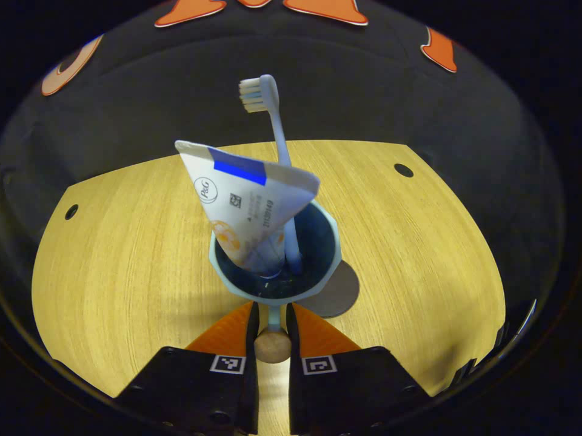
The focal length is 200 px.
The wooden desktop seen at (122, 242) lies at roughly 22 centimeters from the camera.
Relative to the camera, the dark round coaster seen at (339, 296) sits at a depth of 20 centimeters.
By my estimate, the surface at (166, 184) is 31 centimeters from the camera.
distance from the wooden desktop seen at (122, 242) to the surface at (359, 281) is roughly 35 centimeters
Between the surface at (224, 362) and the surface at (257, 134), the one lying at greater depth is the surface at (257, 134).
The depth of the surface at (359, 281) is 22 centimeters.
From the viewpoint of this photo, the surface at (202, 266) is 21 centimeters away.
